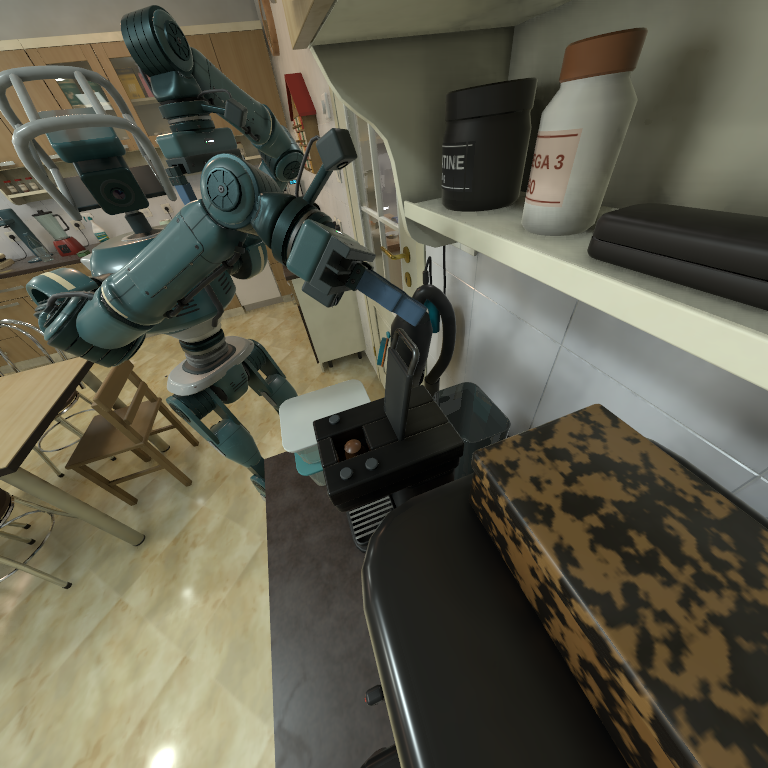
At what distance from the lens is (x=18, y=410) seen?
118.5 centimetres

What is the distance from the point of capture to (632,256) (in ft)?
0.647

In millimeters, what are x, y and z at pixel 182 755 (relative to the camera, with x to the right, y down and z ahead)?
(-667, 1230, 939)

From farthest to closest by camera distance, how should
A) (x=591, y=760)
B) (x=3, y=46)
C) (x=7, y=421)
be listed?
(x=3, y=46)
(x=7, y=421)
(x=591, y=760)

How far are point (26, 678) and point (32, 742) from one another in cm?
24.3

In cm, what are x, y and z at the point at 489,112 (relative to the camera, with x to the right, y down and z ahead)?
(11.3, -29.1, 30.4)

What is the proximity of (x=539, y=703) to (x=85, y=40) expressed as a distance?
396.9 cm

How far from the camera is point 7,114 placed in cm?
51.6

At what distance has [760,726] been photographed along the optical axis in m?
0.095

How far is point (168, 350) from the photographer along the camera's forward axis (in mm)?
2909

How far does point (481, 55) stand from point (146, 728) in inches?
78.39

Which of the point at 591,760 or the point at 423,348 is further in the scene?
the point at 423,348

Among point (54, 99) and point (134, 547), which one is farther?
point (54, 99)

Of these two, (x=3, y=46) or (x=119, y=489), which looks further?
(x=3, y=46)

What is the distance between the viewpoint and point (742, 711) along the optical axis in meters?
0.097

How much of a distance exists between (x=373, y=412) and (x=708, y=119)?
442 millimetres

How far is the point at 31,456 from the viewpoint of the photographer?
2.022 m

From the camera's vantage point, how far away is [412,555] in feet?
0.668

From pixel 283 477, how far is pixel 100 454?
1.342 metres

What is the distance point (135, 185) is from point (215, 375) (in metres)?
0.503

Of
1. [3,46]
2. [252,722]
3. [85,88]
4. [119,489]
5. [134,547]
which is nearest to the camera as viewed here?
[85,88]

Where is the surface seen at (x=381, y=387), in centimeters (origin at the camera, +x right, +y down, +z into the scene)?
(-1.9, 2.6, 214.2)

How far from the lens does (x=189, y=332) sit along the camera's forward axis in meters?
0.781
